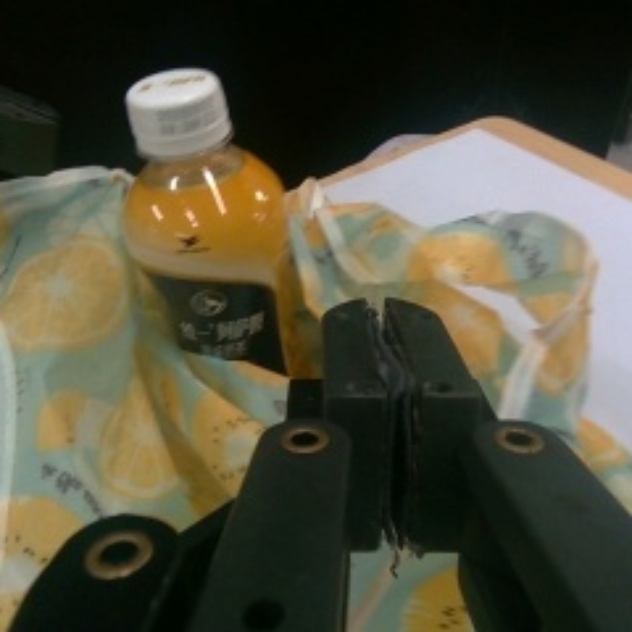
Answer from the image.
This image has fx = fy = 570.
teleop here, will the bottle fit between the pads at 8 cm open? Write 1 for yes and 0 for no.
Answer:
1
Whats the length of the bottle
Tell me briefly.
Answer:
10.0 cm.
Between the bottle at pixel (x=204, y=206) and the dark label at pixel (x=222, y=312), how far is it? Tell me briefly.
Answer:
Around 4.0 cm.
